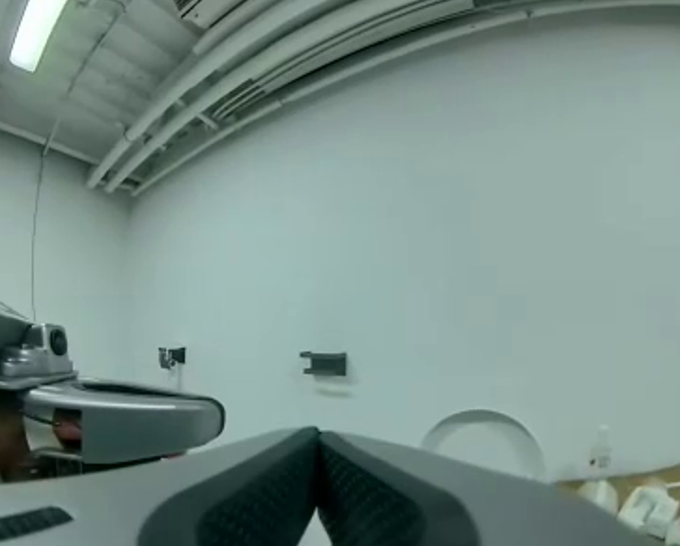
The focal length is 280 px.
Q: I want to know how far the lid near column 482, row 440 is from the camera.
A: Roughly 604 millimetres
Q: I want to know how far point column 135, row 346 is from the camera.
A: Roughly 1918 millimetres
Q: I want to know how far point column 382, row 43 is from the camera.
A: Roughly 1242 millimetres
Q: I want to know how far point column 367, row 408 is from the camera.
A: Roughly 1010 millimetres
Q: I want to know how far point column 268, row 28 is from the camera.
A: Roughly 1045 millimetres
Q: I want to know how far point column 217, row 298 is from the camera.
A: Roughly 1515 millimetres
